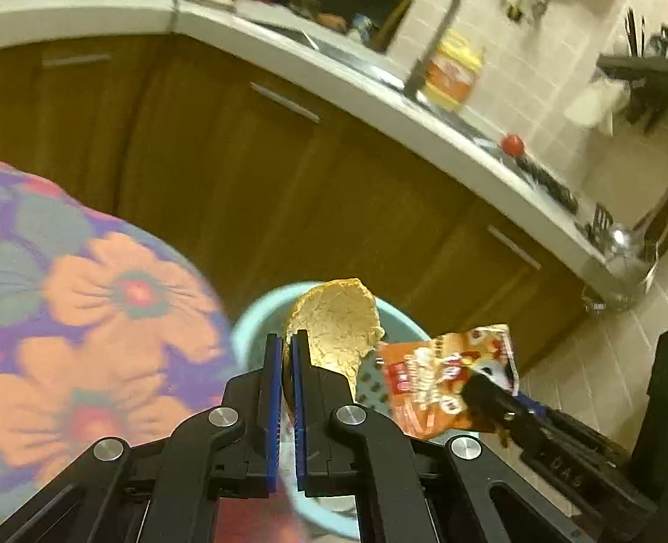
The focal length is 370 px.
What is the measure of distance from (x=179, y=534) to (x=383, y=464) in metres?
0.039

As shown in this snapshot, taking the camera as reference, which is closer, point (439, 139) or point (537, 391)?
point (439, 139)

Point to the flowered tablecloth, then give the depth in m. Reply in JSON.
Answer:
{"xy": [123, 312], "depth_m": 0.193}

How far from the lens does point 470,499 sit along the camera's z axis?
56 mm

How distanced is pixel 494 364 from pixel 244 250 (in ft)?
2.180

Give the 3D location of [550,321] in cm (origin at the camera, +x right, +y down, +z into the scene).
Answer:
(46.9, 11.0, 68.6)

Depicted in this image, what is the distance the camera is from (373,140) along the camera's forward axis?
1.984ft

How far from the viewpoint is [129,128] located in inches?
24.53

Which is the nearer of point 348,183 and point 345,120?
point 345,120

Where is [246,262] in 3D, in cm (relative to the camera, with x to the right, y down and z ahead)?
(-20.0, -2.1, 82.0)

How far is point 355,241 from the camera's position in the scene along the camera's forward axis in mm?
720

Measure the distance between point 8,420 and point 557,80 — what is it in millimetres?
1343

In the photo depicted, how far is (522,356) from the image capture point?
75.1 cm

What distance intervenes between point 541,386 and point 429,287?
0.355 metres

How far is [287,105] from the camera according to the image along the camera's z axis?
60.1 centimetres

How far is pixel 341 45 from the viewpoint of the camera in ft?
3.283

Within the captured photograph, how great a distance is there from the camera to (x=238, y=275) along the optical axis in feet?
2.776

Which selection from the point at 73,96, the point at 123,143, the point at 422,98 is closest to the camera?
the point at 73,96
